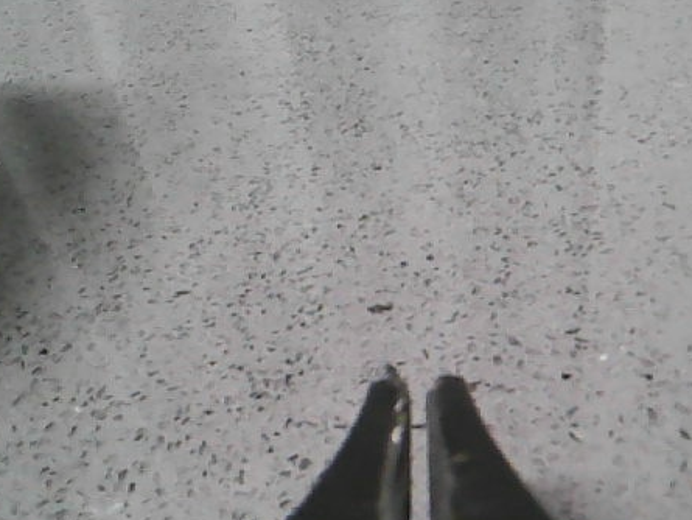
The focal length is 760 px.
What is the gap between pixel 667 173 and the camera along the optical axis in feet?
0.722

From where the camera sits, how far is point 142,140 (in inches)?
11.00

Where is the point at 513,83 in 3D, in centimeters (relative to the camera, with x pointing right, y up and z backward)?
(6.2, 6.6, -27.6)

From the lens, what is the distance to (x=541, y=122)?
252 millimetres

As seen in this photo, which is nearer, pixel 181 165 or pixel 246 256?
pixel 246 256

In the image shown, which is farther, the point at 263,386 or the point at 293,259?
the point at 293,259

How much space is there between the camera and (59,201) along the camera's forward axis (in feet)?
0.835

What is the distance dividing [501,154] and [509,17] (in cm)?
11.0

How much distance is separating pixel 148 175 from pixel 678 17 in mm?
218

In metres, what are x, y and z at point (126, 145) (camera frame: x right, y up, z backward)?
(-0.078, 0.041, -0.278)

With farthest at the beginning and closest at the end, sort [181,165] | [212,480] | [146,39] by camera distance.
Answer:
[146,39]
[181,165]
[212,480]

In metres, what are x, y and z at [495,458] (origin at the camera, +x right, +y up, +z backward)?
(0.017, -0.023, -0.087)

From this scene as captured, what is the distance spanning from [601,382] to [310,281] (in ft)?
0.262

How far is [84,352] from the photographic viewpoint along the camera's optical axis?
0.197 meters

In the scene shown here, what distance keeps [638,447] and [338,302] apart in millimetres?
81

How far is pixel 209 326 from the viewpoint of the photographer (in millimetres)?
198

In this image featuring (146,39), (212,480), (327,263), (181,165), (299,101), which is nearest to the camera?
(212,480)

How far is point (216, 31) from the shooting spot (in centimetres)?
35.0

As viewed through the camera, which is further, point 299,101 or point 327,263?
point 299,101

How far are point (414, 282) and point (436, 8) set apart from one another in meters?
0.188

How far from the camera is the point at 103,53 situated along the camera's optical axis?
1.136 ft

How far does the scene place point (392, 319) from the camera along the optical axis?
19.0cm

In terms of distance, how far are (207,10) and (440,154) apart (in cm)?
18.4
